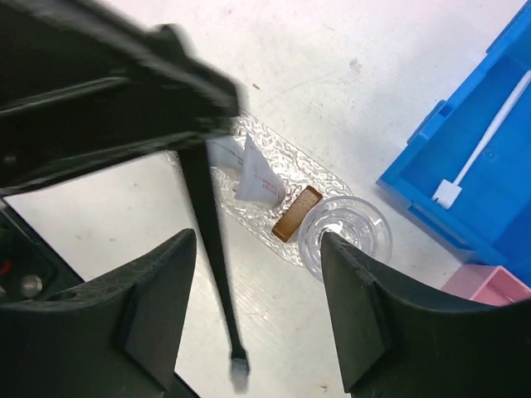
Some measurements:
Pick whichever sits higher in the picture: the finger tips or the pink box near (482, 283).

In the picture, the finger tips appear higher than the pink box near (482, 283).

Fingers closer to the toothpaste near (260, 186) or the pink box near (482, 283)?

That's the toothpaste.

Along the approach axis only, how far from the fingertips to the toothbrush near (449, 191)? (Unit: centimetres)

The toothbrush near (449, 191): 15.2 centimeters.

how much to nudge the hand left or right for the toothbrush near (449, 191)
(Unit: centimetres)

Maybe 20.5 centimeters right.

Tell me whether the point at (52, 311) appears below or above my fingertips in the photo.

The point at (52, 311) appears below the fingertips in the photo.

